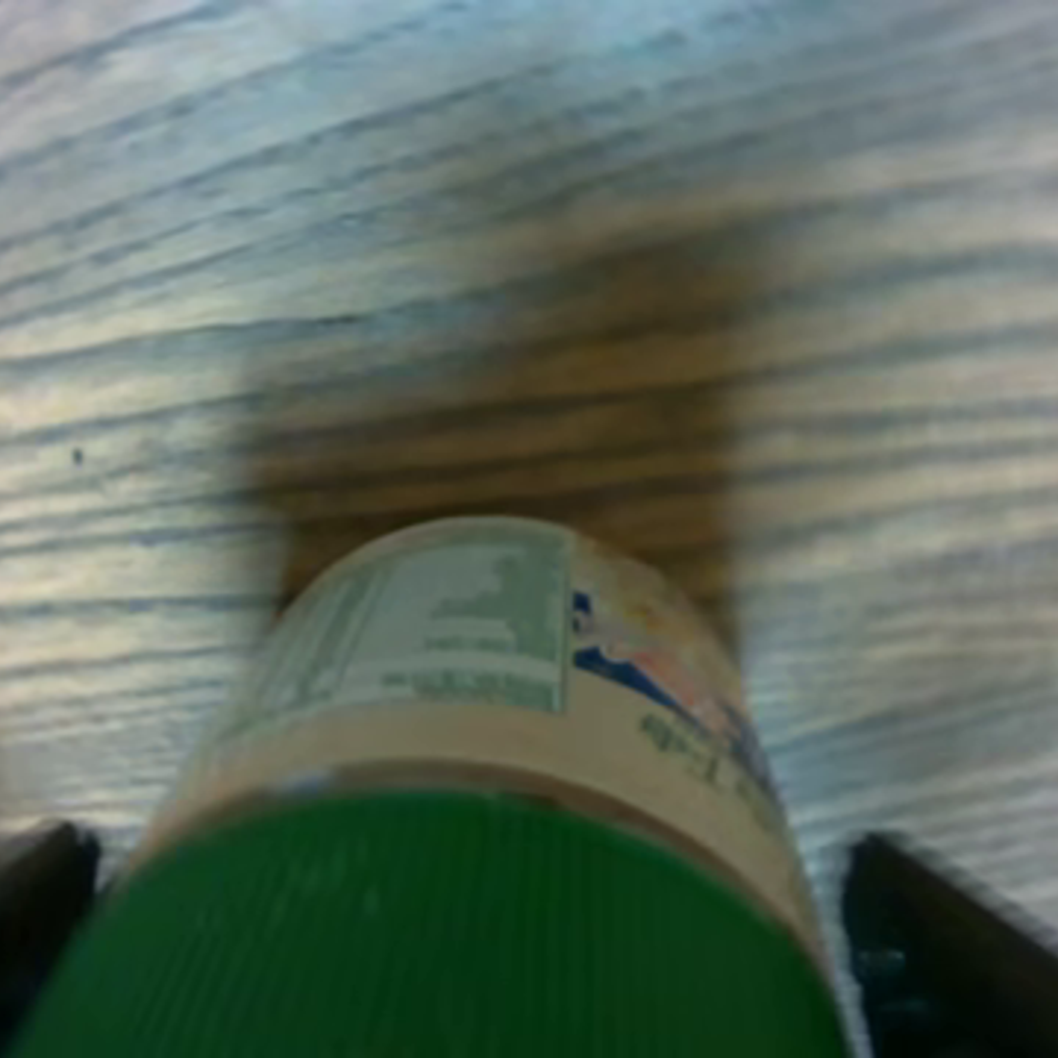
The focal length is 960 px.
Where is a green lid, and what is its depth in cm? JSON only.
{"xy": [377, 924], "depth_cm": 5.9}
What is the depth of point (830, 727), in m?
0.133
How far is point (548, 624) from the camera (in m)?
0.093
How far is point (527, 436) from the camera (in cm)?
12.1
